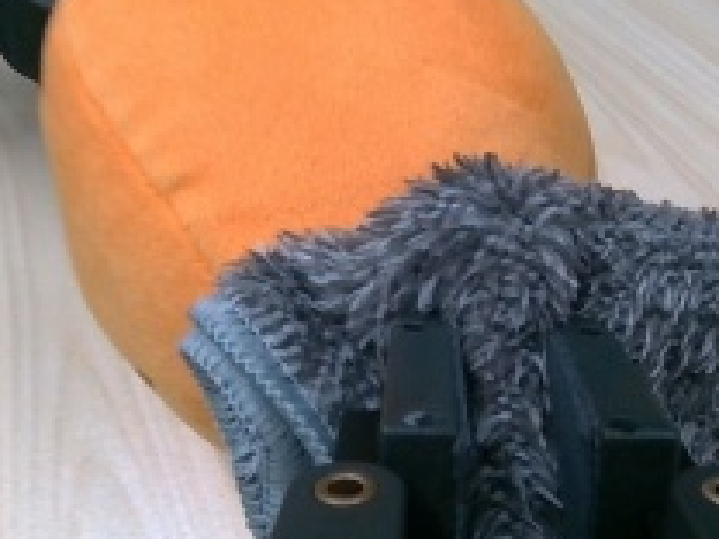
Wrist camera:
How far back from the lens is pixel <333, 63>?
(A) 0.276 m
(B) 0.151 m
(B)
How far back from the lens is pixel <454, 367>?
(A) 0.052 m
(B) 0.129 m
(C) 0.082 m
(C)
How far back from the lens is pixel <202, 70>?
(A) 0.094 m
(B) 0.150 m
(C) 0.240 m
(B)
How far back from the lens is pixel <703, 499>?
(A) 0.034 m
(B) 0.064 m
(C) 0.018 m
(B)
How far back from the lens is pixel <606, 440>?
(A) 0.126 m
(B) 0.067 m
(B)
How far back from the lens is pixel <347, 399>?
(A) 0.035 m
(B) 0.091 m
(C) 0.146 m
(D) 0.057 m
(B)
